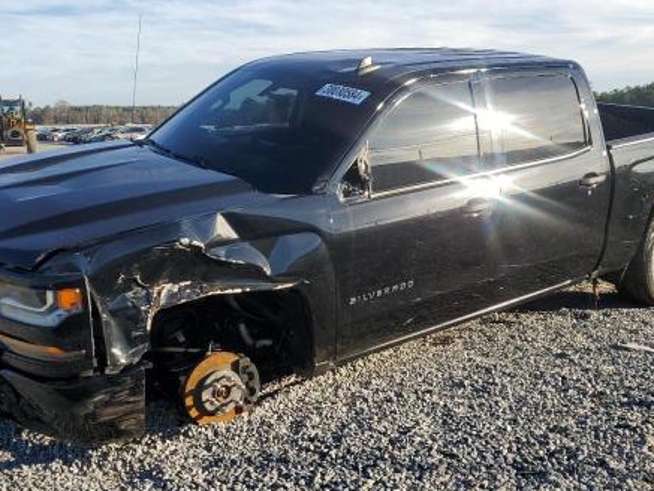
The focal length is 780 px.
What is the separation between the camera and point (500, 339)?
5.24 meters

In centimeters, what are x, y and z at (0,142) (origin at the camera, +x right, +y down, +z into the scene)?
(-1444, -454, 3418)

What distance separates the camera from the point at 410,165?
4.26m

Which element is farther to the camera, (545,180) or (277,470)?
(545,180)

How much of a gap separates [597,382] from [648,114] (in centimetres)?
349

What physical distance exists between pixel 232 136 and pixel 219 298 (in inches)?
48.2

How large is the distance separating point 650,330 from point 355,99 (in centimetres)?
276

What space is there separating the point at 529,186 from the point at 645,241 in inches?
60.4

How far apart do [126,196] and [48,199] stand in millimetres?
370

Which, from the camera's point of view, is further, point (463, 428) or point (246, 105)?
point (246, 105)

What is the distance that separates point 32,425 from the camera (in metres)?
3.32

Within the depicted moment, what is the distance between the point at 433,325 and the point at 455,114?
1231 millimetres

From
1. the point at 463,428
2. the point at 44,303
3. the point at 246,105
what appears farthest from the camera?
the point at 246,105

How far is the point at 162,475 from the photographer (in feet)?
11.0

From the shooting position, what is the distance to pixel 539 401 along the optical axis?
4.18 meters

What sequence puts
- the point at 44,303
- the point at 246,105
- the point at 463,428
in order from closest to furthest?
the point at 44,303 → the point at 463,428 → the point at 246,105

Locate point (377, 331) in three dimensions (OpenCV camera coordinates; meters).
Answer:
(0.27, 0.45, 4.12)

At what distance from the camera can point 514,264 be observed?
4.73m

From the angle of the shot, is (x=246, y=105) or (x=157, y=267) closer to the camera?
(x=157, y=267)

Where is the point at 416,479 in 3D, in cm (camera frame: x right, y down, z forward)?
(38, 100, 332)

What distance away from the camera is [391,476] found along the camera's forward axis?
132 inches

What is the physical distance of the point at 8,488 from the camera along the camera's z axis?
3.26 m

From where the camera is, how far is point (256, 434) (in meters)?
3.75
